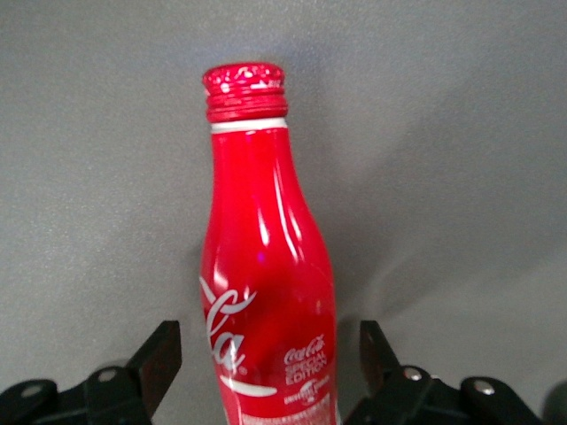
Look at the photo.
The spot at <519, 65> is 0.0 inches above the table.
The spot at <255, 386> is 1.9 inches above the table.
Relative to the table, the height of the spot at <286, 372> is 1.9 inches.
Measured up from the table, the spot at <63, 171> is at 0.0 inches.
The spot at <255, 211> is 1.6 inches above the table.
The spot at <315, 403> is 1.7 inches above the table.
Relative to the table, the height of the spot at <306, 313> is 1.8 inches.
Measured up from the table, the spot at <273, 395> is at 1.9 inches.
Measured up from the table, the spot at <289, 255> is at 1.7 inches.
